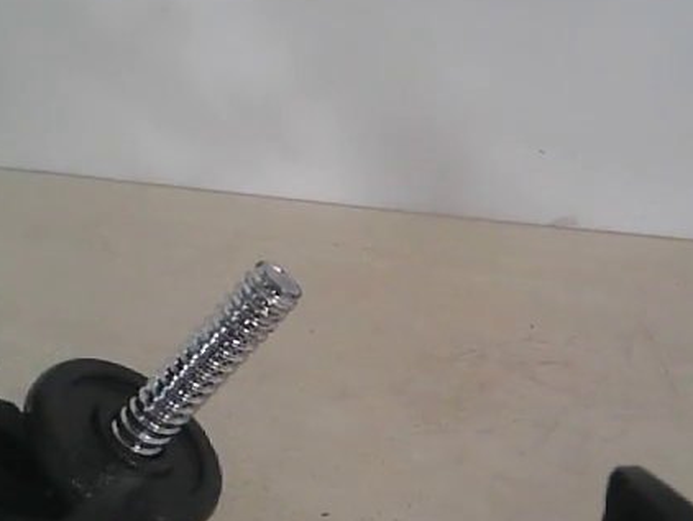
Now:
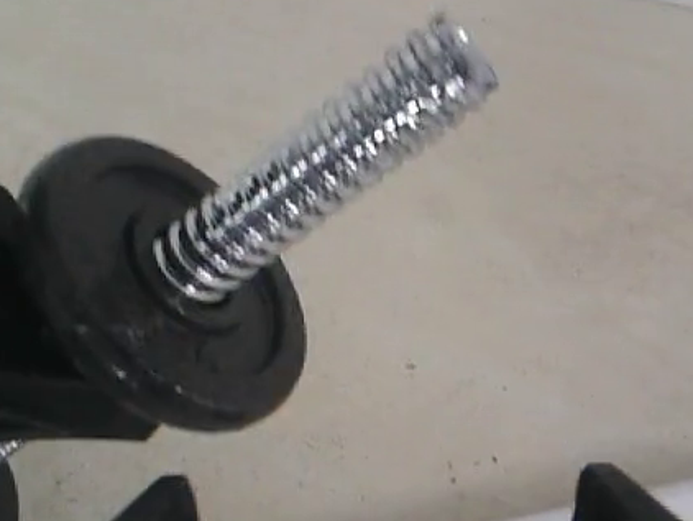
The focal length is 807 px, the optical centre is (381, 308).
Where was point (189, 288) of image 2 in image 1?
[136, 447]
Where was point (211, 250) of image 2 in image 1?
[147, 420]
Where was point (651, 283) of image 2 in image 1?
[497, 425]
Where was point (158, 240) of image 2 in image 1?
[114, 420]
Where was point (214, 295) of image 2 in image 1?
[153, 449]
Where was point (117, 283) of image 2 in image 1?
[89, 448]
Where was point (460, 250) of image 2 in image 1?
[355, 423]
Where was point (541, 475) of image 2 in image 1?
out of view
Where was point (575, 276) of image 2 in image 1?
[442, 429]
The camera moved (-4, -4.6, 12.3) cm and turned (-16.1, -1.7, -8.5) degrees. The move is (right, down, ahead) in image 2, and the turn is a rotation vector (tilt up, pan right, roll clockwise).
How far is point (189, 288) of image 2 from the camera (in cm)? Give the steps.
In image 1: (136, 447)
Lens distortion: small
Without the rotation = (136, 447) rotated by (16.1, 1.7, 8.5) degrees = (162, 183)
Disparity in y = 183 - 288 = -105 px
Pixels from centre = 183 - 308 = -125 px
Depth = (focal length · move down - pixels from centre · move ahead) / disparity = (807 · (-4.6) - (-125) · 12.3) / (-105) = (-3712.2 - (-1537.5)) / (-105) = -2174.7 / (-105) = 20.7 cm
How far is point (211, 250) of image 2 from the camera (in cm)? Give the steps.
In image 1: (147, 420)
Lens distortion: small
Without the rotation = (147, 420) rotated by (16.1, 1.7, 8.5) degrees = (174, 158)
Disparity in y = 158 - 250 = -92 px
Pixels from centre = 158 - 308 = -150 px
Depth = (focal length · move down - pixels from centre · move ahead) / disparity = (807 · (-4.6) - (-150) · 12.3) / (-92) = (-3712.2 - (-1845)) / (-92) = -1867.2 / (-92) = 20.3 cm
